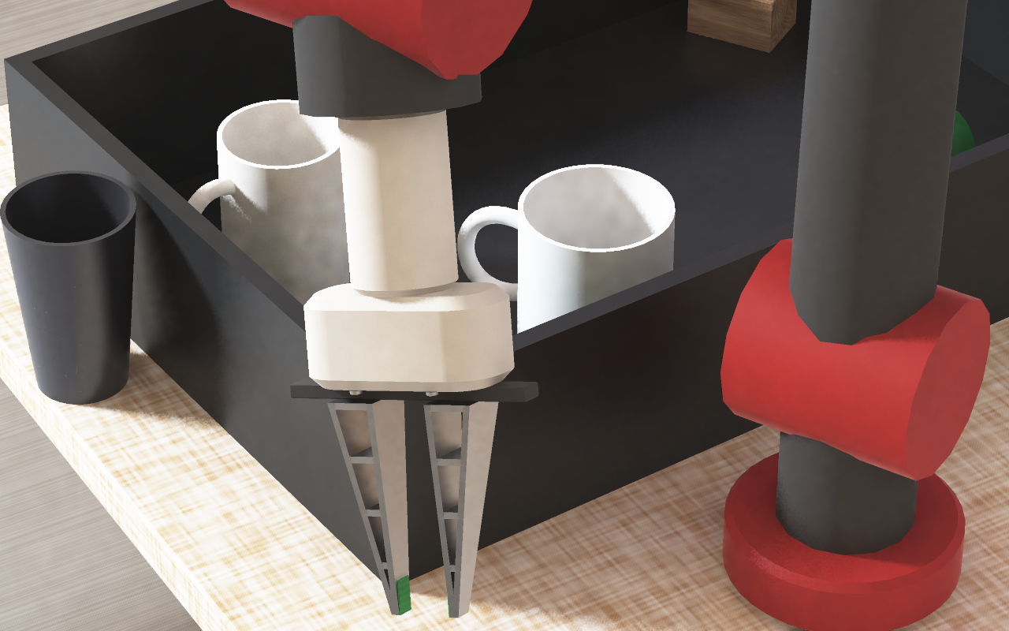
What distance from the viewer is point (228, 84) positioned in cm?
210.4

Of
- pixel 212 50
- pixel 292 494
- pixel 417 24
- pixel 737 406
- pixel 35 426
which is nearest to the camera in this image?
pixel 417 24

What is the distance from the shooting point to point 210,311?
1.886 m

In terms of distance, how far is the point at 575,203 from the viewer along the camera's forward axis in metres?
1.987

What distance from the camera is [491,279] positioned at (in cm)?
198.8

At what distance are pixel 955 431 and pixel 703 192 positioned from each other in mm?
388

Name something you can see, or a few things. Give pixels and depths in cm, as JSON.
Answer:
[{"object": "cup", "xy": [74, 280], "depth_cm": 188.4}]

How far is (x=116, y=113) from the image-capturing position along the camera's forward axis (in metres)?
2.064

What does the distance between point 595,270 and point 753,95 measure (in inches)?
12.85

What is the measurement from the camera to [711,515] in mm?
1864

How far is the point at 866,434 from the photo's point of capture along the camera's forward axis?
1714 millimetres

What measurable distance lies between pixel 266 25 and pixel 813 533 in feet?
1.711

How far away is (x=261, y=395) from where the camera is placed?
1868mm

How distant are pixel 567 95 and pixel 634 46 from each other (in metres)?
0.074

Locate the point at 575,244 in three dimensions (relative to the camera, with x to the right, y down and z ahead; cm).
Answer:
(4.0, -4.1, 200.3)

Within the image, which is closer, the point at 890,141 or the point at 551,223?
the point at 890,141

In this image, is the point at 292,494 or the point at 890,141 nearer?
the point at 890,141

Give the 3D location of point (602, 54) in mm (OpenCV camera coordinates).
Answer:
(63, -167, 2240)
